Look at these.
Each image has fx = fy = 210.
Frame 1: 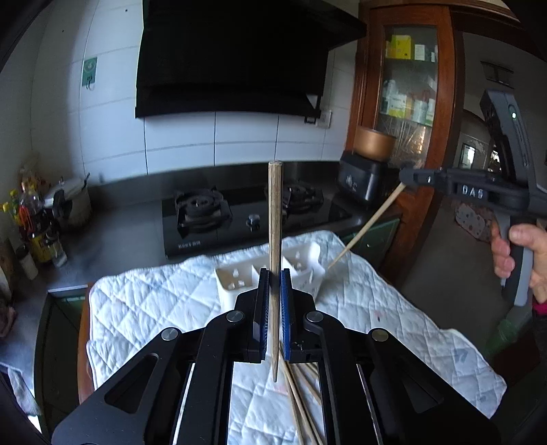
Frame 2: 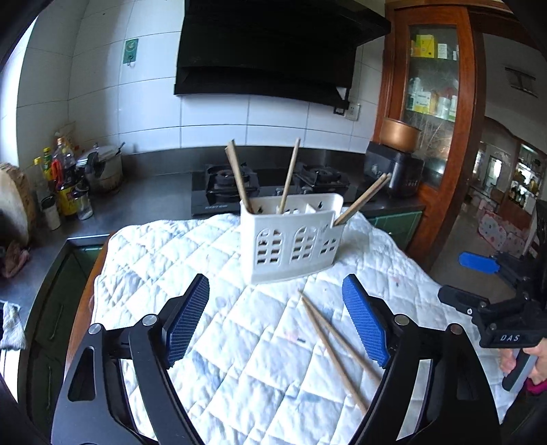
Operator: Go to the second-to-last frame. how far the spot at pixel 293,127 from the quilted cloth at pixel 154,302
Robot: roughly 102.5 cm
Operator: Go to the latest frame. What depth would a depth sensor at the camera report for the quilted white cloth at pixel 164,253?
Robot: roughly 40.8 cm
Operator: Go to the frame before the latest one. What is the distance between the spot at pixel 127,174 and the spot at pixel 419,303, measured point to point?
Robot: roughly 220.3 cm
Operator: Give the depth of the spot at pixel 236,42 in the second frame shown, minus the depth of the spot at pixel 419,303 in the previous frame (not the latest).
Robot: -75.3 cm
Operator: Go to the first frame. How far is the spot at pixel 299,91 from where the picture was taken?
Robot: roughly 88.2 cm
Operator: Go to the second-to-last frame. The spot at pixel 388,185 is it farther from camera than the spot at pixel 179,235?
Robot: yep
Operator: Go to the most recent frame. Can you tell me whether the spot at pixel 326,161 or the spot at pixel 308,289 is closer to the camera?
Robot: the spot at pixel 308,289
